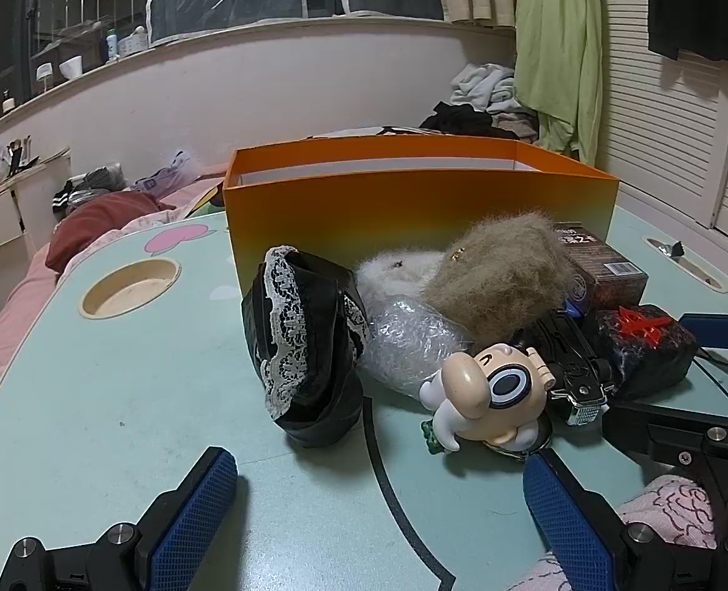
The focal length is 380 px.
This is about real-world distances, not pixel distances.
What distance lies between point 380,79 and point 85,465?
57.86 inches

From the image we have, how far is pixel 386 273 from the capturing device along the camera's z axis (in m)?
0.155

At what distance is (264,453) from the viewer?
0.412ft

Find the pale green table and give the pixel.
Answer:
[99, 378]

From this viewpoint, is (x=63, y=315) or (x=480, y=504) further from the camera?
(x=63, y=315)

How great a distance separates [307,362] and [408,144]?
0.234 metres

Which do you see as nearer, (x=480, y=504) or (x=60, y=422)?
(x=480, y=504)

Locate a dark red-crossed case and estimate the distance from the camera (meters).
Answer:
[640,342], 0.127 meters

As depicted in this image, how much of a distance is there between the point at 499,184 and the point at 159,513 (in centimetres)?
19.7

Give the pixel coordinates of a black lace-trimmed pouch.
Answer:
(306, 342)

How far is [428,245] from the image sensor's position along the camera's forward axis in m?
0.194

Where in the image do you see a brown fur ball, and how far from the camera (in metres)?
(499,280), 0.118 metres

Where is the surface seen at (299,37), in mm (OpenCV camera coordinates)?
(-234, -929, 1122)

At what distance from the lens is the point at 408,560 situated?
0.089 m

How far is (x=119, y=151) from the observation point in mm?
1094

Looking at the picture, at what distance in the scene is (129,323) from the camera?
0.657 ft

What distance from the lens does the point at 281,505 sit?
0.108m

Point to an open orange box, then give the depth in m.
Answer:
[417, 204], 0.180 m

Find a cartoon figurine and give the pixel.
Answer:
(492, 391)

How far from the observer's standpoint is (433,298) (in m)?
0.132

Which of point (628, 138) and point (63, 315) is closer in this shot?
point (63, 315)

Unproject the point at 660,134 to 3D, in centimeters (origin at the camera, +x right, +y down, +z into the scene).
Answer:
(72.5, -43.8, 68.0)

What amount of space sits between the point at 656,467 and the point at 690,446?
27 mm
